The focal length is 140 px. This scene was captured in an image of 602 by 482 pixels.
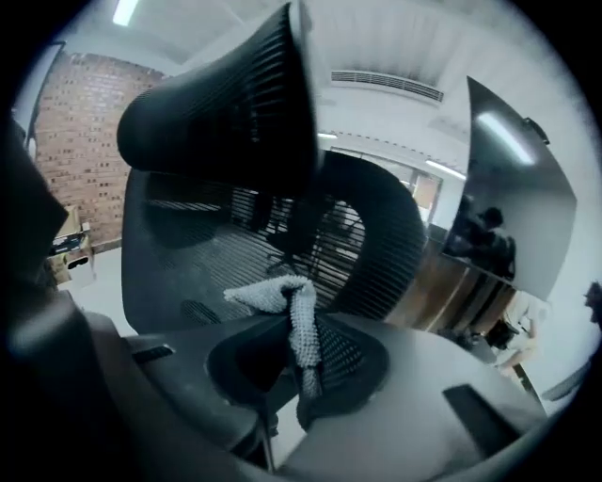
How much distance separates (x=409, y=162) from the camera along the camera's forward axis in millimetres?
2792

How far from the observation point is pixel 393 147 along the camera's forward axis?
9.159 ft

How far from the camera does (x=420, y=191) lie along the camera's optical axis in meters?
2.923

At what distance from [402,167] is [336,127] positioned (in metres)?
2.001

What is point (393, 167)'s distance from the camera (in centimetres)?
314.8

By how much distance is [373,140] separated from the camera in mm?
2951

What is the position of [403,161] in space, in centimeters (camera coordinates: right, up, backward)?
(257.7, 196.7, -286.5)

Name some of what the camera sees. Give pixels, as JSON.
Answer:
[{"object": "headrest", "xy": [217, 103]}, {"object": "grey knobbly cloth", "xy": [281, 306]}]

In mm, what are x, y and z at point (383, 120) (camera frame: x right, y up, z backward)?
(1551, 2254, -1981)

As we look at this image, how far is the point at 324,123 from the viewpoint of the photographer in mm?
2873

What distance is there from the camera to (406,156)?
2.748 meters

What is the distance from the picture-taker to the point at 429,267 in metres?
0.623
